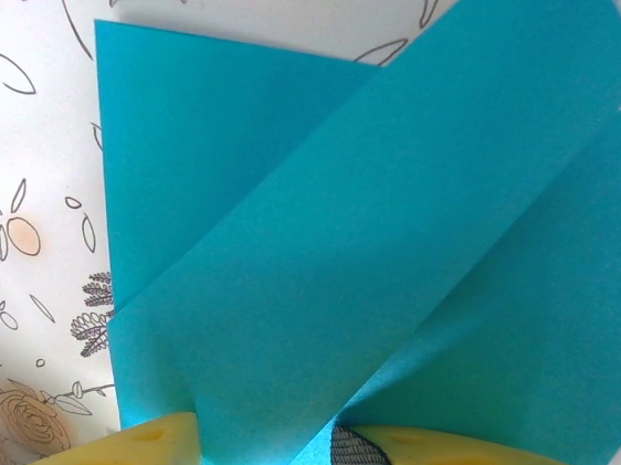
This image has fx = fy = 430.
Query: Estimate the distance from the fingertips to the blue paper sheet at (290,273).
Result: 4.0 centimetres
